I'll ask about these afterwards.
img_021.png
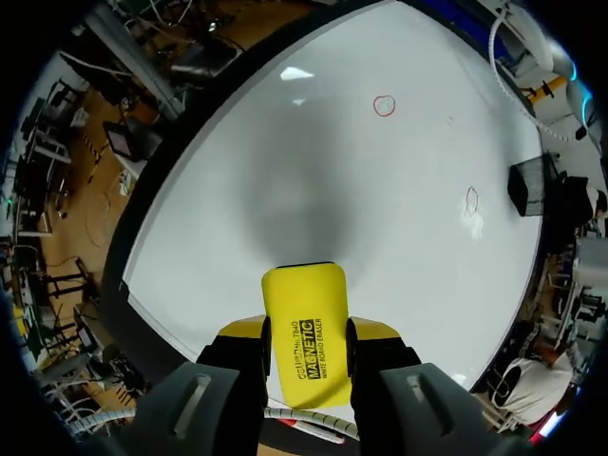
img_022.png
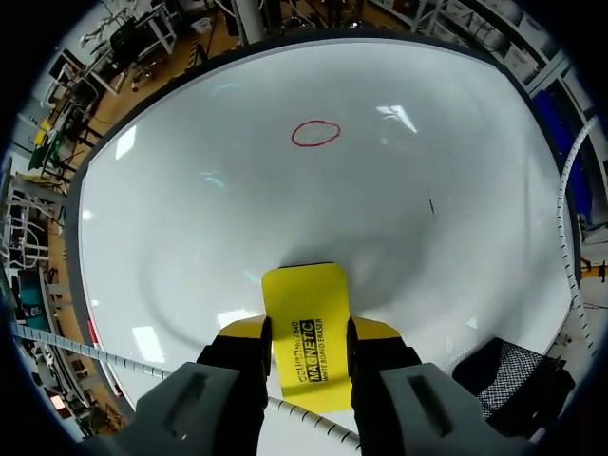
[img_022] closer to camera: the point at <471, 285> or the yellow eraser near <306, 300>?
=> the yellow eraser near <306, 300>
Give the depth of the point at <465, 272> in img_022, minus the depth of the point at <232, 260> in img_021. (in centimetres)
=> -5.0 cm
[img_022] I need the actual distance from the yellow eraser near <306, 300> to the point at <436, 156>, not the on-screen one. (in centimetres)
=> 16.0 cm
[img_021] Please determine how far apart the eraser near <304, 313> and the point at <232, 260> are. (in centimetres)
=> 10.9 cm
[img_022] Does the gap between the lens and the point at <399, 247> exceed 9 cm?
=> yes
